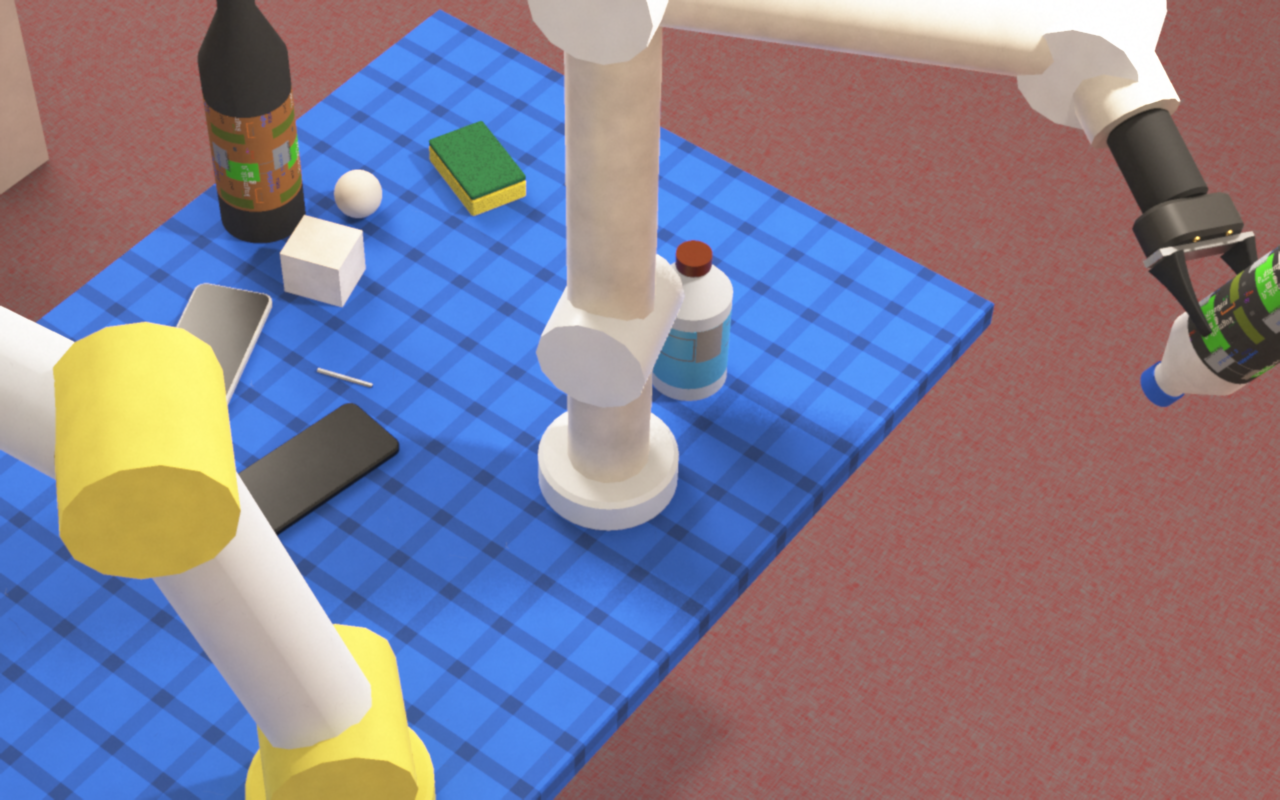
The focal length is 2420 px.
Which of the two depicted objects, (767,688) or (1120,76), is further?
(767,688)

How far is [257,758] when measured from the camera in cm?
175.9

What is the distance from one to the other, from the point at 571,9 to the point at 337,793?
21.86 inches

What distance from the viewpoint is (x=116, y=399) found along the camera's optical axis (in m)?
1.398

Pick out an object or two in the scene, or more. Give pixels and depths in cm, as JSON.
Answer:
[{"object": "ball", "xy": [358, 194], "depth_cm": 214.6}, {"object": "sponge", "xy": [477, 168], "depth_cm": 218.5}]

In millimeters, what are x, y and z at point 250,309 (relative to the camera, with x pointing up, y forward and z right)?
(78, 2089, -337)

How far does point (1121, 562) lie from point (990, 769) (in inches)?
13.70

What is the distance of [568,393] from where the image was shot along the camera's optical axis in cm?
184.6

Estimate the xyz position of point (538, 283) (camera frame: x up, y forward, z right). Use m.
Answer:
(0.103, 2.129, -0.089)

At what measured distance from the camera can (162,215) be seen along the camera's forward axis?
3253 millimetres

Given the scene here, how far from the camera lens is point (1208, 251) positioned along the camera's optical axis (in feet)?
5.410

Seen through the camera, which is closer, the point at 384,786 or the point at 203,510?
the point at 203,510

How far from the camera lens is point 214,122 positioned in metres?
2.058

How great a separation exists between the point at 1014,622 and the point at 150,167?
1.340 metres

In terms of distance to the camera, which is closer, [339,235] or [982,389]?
[339,235]

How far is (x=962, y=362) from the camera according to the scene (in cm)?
311.0

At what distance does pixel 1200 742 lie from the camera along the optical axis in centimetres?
273.6

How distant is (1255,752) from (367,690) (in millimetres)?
1397
